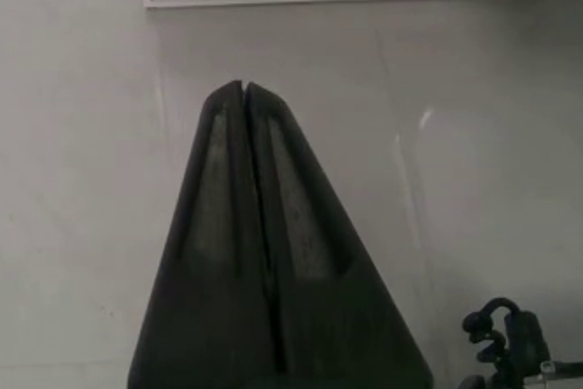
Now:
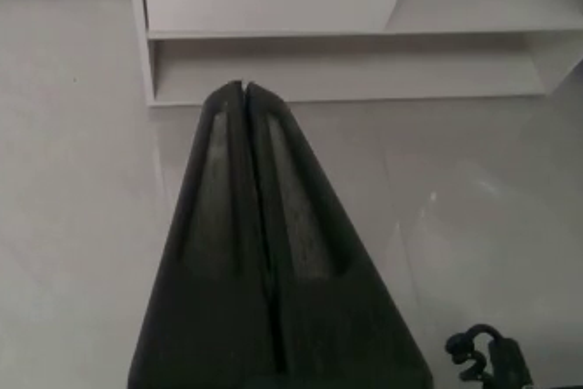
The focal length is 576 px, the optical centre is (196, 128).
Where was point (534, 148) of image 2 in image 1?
[535, 46]
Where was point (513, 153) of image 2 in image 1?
[513, 51]
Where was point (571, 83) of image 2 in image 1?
out of view
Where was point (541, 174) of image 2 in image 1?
[541, 71]
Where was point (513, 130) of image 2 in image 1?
[515, 28]
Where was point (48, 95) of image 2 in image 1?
out of view
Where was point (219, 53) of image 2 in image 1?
out of view
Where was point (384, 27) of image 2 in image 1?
out of view
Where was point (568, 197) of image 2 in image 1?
[565, 93]
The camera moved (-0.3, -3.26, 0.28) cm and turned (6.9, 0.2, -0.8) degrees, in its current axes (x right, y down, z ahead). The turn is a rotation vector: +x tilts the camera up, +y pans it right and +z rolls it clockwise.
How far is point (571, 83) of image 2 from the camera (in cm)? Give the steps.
Same point in image 1: out of view, so can't triangulate
Depth by eye ≈ 69.9 cm
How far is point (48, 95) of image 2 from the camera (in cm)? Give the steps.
Same point in image 1: out of view, so can't triangulate
Depth by eye ≈ 67.1 cm
